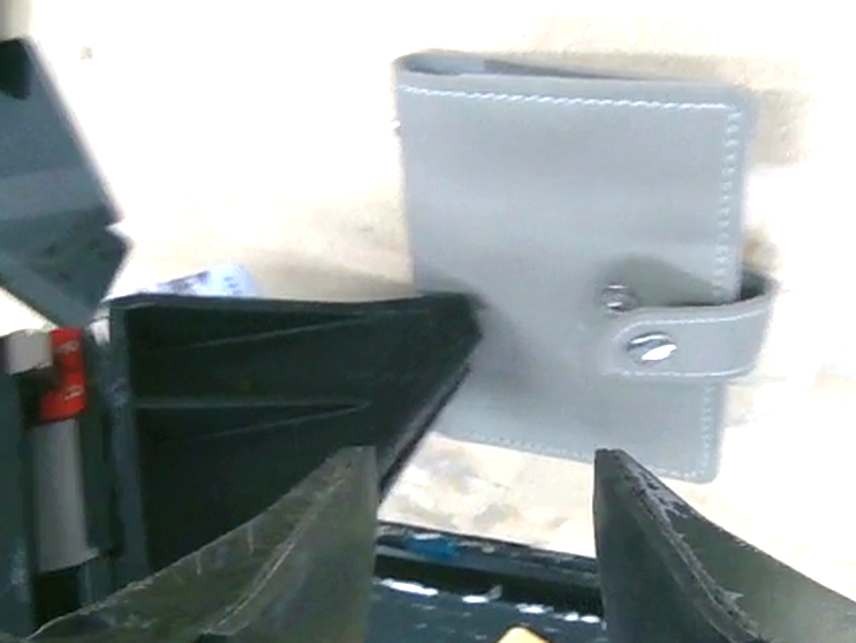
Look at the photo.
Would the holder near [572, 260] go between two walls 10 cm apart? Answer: yes
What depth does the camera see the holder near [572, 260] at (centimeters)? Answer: 19.7 cm
